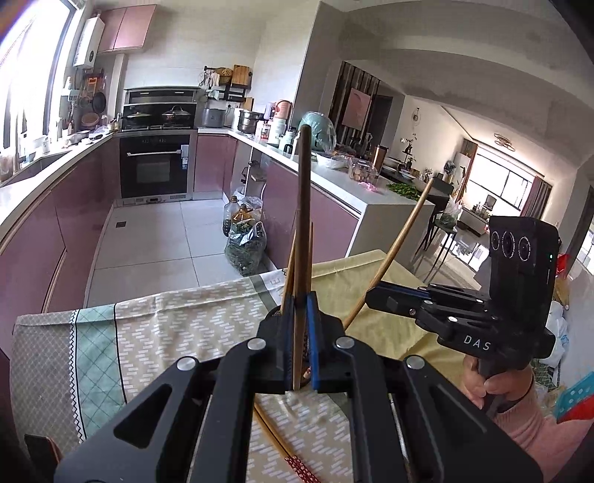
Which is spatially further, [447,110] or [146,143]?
[447,110]

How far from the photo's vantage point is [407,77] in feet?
9.191

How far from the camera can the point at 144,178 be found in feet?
6.207

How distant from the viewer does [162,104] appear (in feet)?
5.910

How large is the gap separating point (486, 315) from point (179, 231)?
80.28 inches

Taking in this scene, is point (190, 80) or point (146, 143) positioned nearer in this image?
point (146, 143)

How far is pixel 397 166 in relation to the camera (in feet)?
7.786

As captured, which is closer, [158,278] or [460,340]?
[460,340]

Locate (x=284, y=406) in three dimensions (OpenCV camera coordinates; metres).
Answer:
(-0.019, 0.223, 0.248)

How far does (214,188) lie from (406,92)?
406.8cm

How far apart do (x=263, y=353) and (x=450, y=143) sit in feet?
24.488

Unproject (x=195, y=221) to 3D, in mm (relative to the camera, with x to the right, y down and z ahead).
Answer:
(-961, -172, 1983)

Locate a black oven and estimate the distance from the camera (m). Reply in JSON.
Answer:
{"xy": [155, 169], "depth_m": 1.914}

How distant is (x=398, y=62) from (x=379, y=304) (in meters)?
3.623

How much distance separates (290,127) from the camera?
68.04 inches

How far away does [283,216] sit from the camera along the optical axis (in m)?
1.345

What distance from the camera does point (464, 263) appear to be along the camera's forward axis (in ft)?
10.995

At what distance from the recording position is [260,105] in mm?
2175
